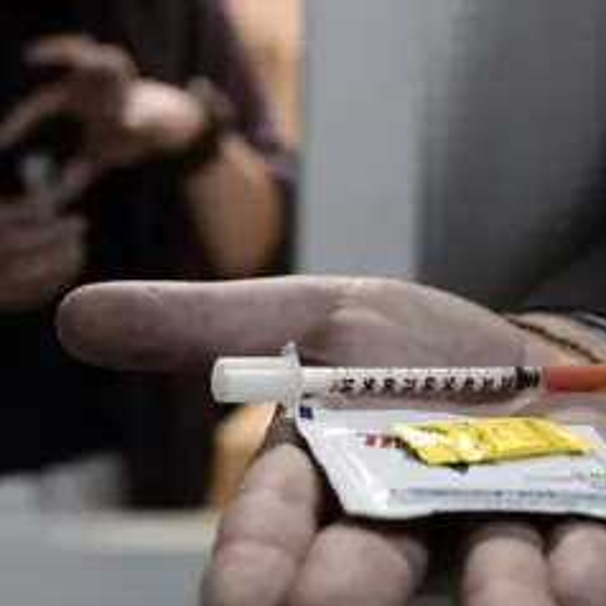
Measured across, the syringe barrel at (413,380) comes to 0.8 cm.
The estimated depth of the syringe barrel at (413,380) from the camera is 64.5 cm.
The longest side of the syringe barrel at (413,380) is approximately 6.6 cm.
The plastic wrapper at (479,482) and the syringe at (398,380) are 6.4 cm apart.
